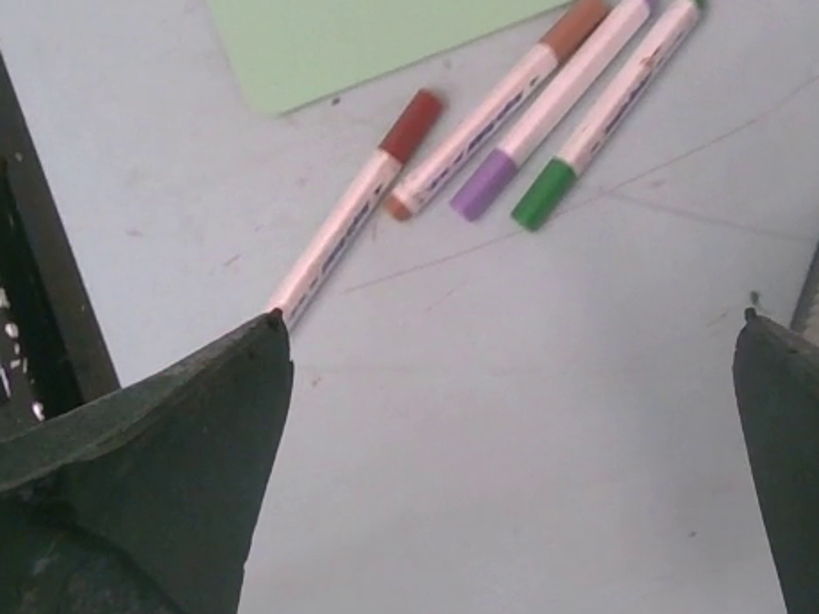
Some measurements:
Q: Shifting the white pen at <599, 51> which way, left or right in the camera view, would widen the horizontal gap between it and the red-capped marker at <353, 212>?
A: right
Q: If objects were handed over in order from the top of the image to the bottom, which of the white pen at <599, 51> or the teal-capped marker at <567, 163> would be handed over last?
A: the teal-capped marker
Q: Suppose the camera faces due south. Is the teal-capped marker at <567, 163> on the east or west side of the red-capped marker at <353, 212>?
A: west
